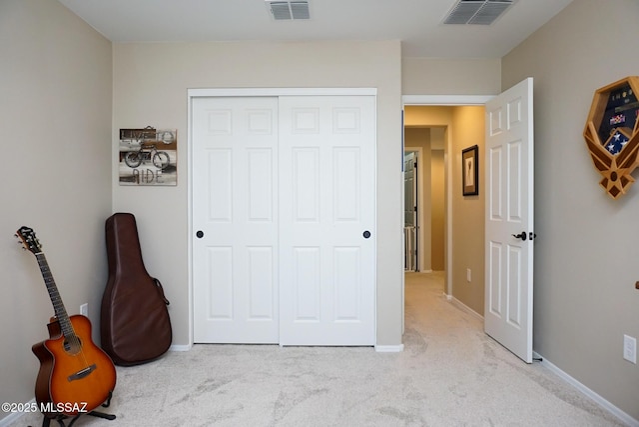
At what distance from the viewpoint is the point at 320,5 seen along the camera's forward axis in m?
2.32

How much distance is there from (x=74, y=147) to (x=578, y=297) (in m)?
3.51

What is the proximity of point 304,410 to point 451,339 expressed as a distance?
1629mm

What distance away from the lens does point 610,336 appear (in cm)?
204

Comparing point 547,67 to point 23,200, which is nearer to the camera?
point 23,200

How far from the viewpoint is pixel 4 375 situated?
188 centimetres

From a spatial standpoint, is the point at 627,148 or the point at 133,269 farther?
the point at 133,269

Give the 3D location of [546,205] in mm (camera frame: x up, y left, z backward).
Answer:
(59, -1674, -2602)

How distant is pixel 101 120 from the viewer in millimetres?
2719

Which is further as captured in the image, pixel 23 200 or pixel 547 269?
pixel 547 269

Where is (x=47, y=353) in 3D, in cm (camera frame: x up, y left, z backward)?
(-67, 131, -170)

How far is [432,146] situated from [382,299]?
4.42 m

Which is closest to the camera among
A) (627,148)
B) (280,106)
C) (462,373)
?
(627,148)

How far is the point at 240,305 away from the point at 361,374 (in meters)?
1.14

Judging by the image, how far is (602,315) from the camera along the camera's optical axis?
210 centimetres

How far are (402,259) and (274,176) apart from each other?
1.28m

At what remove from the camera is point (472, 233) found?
380cm

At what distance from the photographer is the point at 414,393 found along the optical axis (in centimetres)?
219

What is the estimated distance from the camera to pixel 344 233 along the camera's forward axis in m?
2.90

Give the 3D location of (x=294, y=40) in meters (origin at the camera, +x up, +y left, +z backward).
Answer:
(1.39, 0.20, -2.83)

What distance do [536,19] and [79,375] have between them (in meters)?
3.63

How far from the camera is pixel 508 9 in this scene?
7.81 feet

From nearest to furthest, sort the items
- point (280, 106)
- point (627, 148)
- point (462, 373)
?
1. point (627, 148)
2. point (462, 373)
3. point (280, 106)
